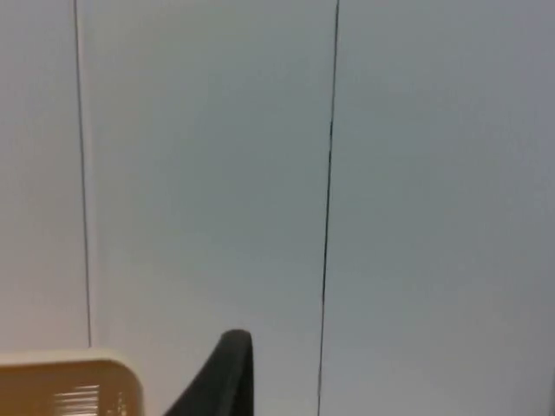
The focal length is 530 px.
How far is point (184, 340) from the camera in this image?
0.897 metres

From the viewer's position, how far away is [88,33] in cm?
78.4

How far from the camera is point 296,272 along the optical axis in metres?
0.867

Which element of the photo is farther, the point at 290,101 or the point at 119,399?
the point at 290,101

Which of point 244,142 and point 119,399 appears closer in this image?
point 119,399

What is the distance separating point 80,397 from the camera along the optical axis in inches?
27.07

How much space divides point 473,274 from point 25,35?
2.520 feet

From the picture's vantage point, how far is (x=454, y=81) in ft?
2.570

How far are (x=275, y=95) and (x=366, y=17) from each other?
17.1 centimetres

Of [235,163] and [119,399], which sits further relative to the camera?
[235,163]

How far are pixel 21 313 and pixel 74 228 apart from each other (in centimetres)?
17.3

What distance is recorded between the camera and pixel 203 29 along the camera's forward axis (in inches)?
30.83

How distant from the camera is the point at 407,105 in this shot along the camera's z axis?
794 mm

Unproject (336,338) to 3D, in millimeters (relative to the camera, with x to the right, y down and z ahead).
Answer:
(101, 194, 889)

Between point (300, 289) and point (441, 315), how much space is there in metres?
0.235

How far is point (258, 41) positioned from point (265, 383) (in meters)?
0.561

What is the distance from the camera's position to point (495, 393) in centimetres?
89.2

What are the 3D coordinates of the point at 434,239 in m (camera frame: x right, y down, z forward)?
(0.250, 0.026, 0.841)

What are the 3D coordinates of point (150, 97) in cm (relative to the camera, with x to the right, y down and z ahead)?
(-19.1, -19.1, 80.5)

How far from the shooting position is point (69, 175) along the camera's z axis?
0.817 meters

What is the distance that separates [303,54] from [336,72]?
55mm
